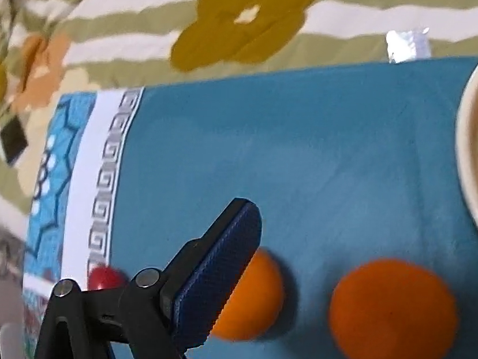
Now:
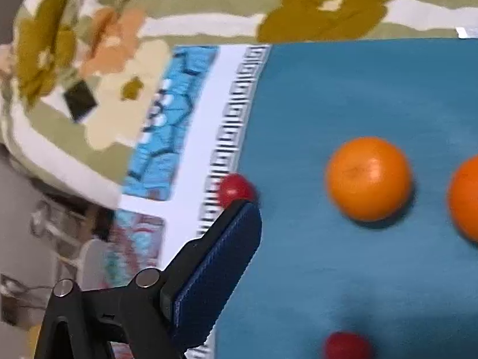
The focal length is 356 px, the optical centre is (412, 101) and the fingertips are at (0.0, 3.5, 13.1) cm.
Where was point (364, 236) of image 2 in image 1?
[241, 351]
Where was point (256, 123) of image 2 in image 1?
[125, 195]
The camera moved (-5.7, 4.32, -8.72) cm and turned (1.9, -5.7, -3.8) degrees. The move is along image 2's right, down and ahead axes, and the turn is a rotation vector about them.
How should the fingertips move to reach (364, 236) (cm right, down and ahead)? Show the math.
In image 1: (241, 351)
Lens distortion: too large to triangulate
Estimated depth ≈ 24.3 cm
Right of the camera ≈ -3.5 cm
Down from the camera ≈ 9.8 cm
Offset = (right, down, depth) − fingertips = (-3.5, 9.8, 24.3) − (0.0, 3.5, 13.1) = (-3.5, 6.3, 11.2) cm
Would closing now pinch that exact spot? no
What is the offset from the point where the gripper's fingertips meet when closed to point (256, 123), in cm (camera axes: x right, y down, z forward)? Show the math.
In image 1: (125, 195)
Lens distortion: too large to triangulate
Estimated depth ≈ 29.8 cm
Right of the camera ≈ -14.0 cm
Down from the camera ≈ 2.0 cm
Offset = (right, down, depth) − fingertips = (-14.0, 2.0, 29.8) − (0.0, 3.5, 13.1) = (-14.0, -1.5, 16.7) cm
Would closing now pinch that exact spot? no
